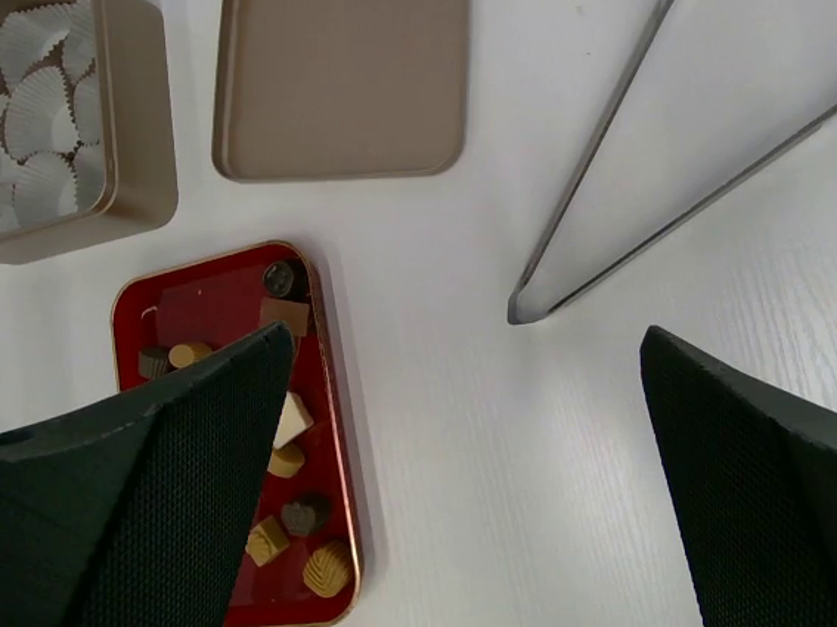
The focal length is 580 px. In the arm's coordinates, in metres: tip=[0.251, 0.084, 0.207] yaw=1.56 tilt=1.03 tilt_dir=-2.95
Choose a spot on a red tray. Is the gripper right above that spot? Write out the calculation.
Red tray: at (204, 301)
Going straight down, the gripper lands at: (577, 343)
Error right in the picture ≈ -0.260 m
Error up in the picture ≈ 0.027 m
Picture right, in the arm's axes = (cos(yaw), sin(yaw)) = (cos(1.56), sin(1.56)) = (0.011, 1.000)
Picture up, in the arm's axes = (-sin(yaw), cos(yaw)) = (-1.000, 0.011)
Move = error right × picture right + error up × picture up = -0.260 × (0.011, 1.000) + 0.027 × (-1.000, 0.011) = (-0.030, -0.260) m
Goal = tip + move = (0.251, 0.084) + (-0.030, -0.260) = (0.221, -0.176) m
Distance to move = √((-0.030)² + (-0.260)²) = 0.262 m
Lined up (within 0.02 m)? 0.262 ≥ 0.02, so no
